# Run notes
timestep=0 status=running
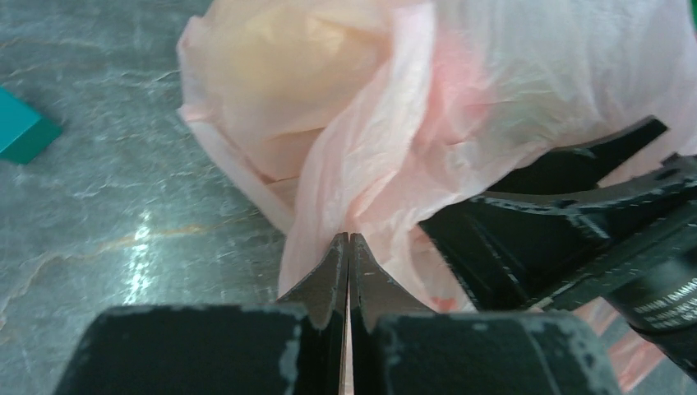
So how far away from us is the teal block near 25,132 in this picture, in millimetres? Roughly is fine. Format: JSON {"answer_mm": 159}
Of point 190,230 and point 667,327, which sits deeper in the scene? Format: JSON {"answer": "point 190,230"}
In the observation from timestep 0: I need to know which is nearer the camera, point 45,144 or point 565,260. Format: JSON {"answer": "point 565,260"}
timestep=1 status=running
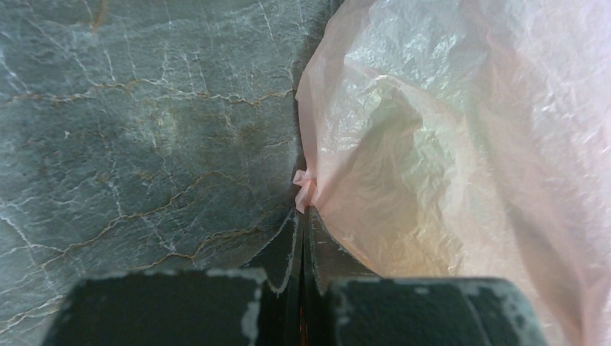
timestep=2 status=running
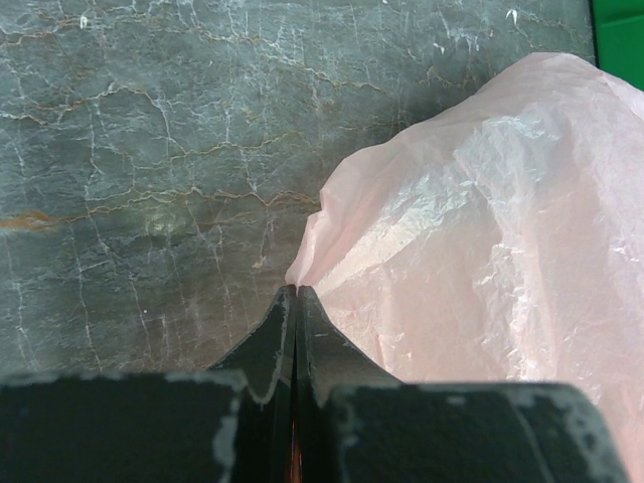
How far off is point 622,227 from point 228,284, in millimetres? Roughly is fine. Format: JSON {"answer_mm": 158}
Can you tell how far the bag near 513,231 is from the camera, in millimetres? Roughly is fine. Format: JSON {"answer_mm": 166}
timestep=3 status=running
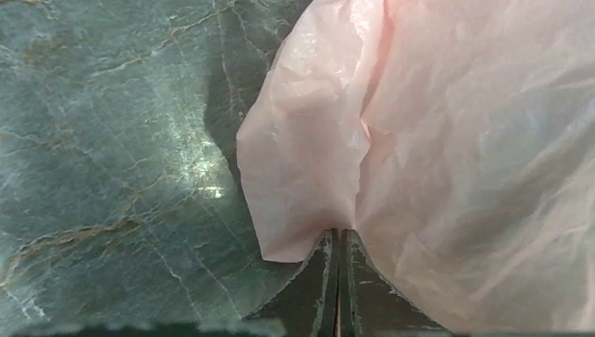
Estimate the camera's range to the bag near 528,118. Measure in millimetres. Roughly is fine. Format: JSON {"answer_mm": 148}
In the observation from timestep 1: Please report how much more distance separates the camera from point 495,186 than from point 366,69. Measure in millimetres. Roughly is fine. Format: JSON {"answer_mm": 43}
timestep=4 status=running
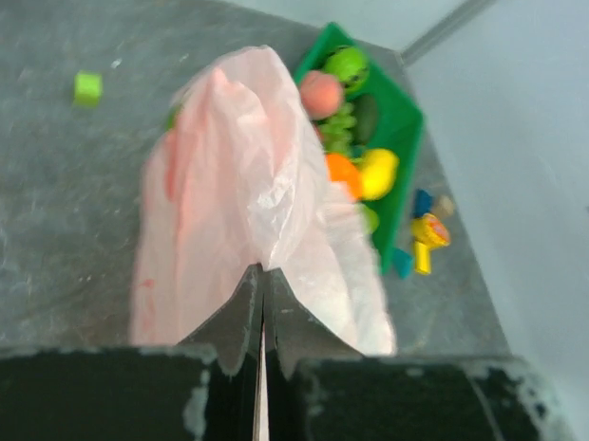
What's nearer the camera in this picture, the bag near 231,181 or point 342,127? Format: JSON {"answer": "bag near 231,181"}
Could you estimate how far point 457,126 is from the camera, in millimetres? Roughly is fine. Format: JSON {"answer_mm": 882}
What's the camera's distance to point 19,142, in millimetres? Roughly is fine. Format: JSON {"answer_mm": 391}
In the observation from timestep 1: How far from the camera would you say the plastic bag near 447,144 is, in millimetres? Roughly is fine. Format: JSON {"answer_mm": 172}
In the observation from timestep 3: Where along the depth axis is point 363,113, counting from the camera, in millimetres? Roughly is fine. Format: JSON {"answer_mm": 148}
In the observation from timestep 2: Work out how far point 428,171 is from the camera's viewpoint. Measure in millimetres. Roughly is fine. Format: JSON {"answer_mm": 162}
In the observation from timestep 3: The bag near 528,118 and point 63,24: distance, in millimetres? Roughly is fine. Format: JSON {"answer_mm": 134}
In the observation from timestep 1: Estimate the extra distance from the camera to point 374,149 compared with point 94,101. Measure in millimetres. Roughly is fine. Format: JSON {"answer_mm": 72}
